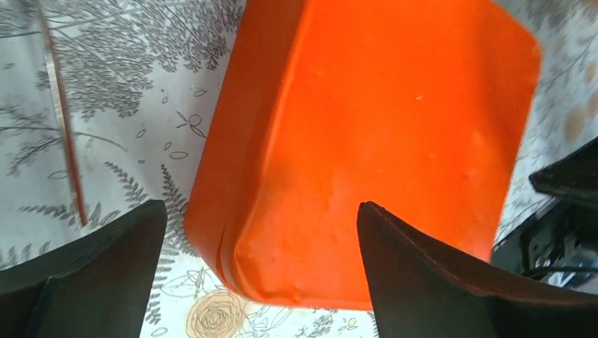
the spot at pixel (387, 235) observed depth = 116 mm
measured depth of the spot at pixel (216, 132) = 209 mm
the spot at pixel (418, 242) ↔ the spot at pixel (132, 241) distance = 78 mm
